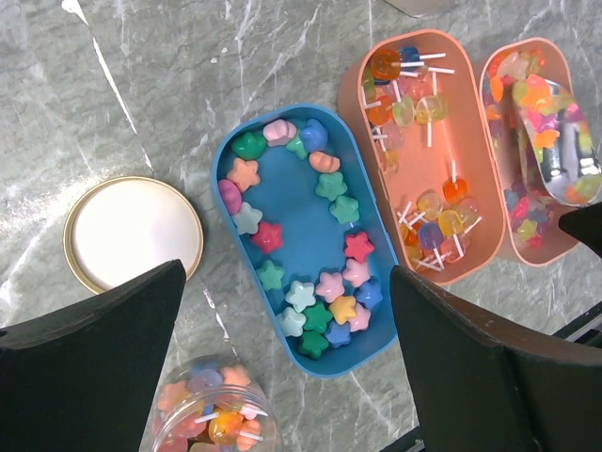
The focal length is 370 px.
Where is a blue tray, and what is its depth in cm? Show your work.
Position in the image: (285, 197)
Opposite edges: (249, 265), (379, 215)
Size in pixels = √((379 − 249)² + (265 − 215)²) = 139 px
Real size ≈ 10.3 cm
Depth = focal length × real size / size in pixels = 370 × 10.3 / 139 = 27.4 cm
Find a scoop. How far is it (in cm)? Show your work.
Position in the image: (561, 171)
Opposite edges: (551, 81), (565, 204)
Size in pixels = √((565 − 551)² + (204 − 81)²) = 124 px
Real size ≈ 10.4 cm
Depth = focal length × real size / size in pixels = 370 × 10.4 / 124 = 31.0 cm
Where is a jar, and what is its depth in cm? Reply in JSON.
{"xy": [212, 409], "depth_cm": 24.5}
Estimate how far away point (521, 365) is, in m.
0.06
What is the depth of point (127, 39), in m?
0.24
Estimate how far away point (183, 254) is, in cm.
26.2
